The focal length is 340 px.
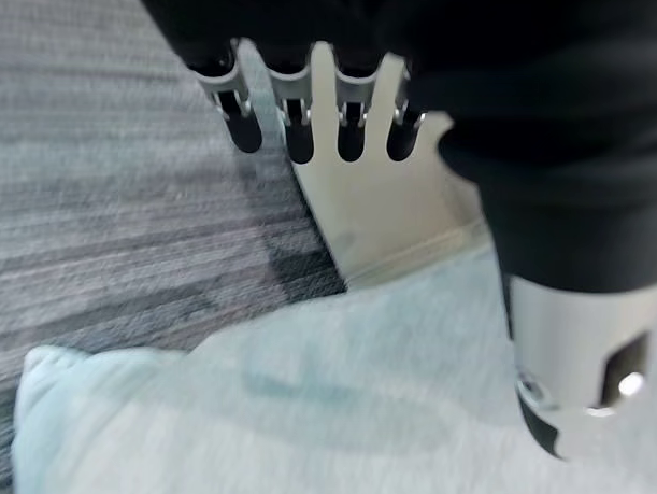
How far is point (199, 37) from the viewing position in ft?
0.247

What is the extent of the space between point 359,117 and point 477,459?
0.524 ft

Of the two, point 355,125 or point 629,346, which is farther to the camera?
point 355,125

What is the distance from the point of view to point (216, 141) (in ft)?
2.041

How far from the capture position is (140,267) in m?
0.510

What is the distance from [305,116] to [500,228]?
5.11 inches

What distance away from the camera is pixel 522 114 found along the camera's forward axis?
5.1 cm

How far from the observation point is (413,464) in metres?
0.130

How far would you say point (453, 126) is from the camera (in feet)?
0.216

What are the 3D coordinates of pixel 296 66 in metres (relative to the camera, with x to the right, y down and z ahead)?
(-0.012, -0.068, 0.131)

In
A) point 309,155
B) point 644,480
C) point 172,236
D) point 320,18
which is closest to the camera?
point 320,18

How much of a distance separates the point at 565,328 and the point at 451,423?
88 mm

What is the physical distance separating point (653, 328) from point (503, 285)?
0.029 m

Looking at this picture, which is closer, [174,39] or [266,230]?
[174,39]

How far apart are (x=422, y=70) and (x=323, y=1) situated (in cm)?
2.1

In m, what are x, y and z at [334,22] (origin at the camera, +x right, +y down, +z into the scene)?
(0.001, -0.041, 0.063)

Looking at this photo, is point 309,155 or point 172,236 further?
point 172,236

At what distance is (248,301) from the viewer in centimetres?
57.7

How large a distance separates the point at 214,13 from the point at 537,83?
60 mm

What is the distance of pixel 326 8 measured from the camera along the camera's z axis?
0.201ft

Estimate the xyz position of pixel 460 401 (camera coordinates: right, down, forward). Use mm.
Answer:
(56, 65, 139)

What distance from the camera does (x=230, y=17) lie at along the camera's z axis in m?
0.068

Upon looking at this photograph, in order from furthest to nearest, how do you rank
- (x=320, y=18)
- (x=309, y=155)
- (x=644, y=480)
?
(x=309, y=155), (x=644, y=480), (x=320, y=18)
